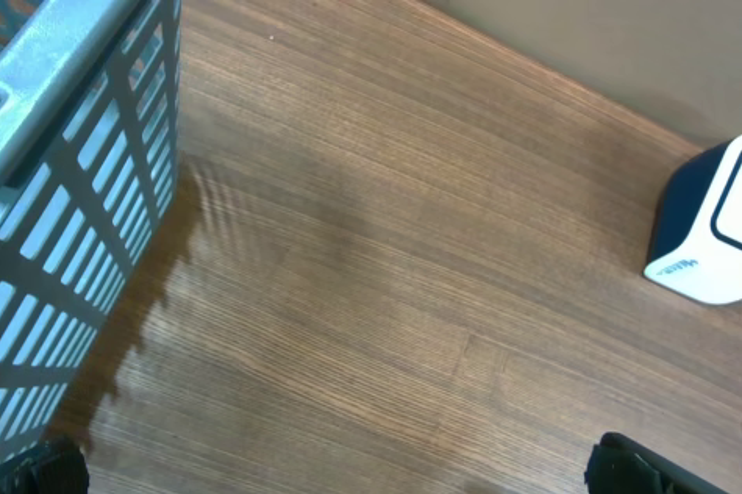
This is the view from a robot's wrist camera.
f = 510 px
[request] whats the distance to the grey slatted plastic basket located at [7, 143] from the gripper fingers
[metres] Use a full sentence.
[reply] The grey slatted plastic basket located at [7, 143] is located 0.094m from the end effector's fingertips.
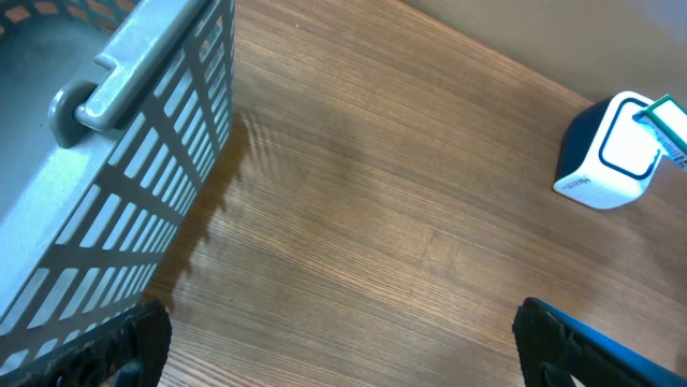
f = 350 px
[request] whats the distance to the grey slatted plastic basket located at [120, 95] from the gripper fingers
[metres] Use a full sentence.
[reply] The grey slatted plastic basket located at [120, 95] is located 0.094m from the end effector's fingertips.
